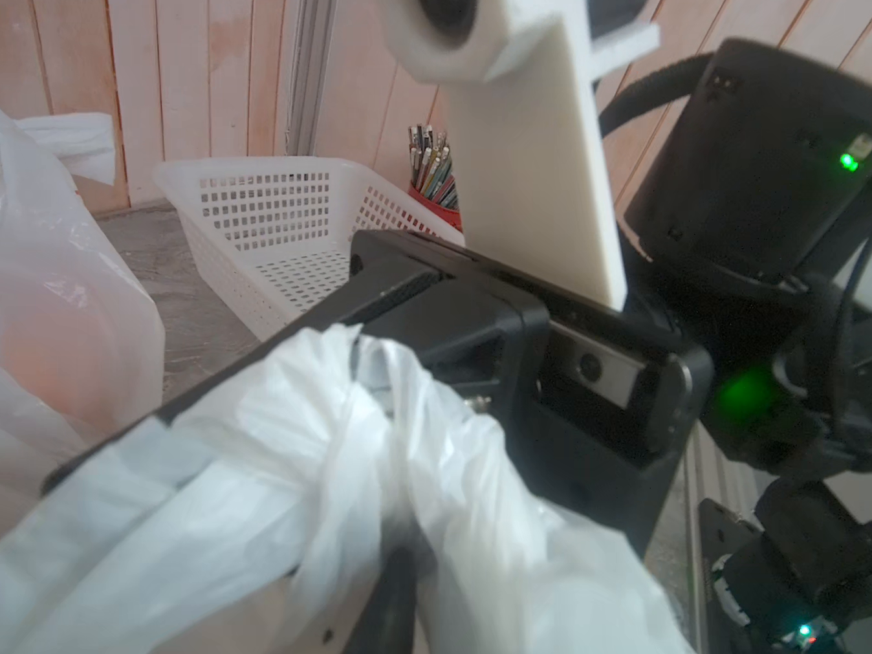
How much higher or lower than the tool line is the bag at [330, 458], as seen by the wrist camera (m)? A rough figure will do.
0.04 m up relative to the gripper axis.
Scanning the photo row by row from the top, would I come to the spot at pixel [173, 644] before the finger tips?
No.
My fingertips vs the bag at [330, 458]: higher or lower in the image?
In the image, the fingertips appear lower than the bag at [330, 458].
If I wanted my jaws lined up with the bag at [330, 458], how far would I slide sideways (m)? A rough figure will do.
Approximately 0.02 m to the left.
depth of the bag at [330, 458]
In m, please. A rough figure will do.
It's roughly 0.07 m from the lens.
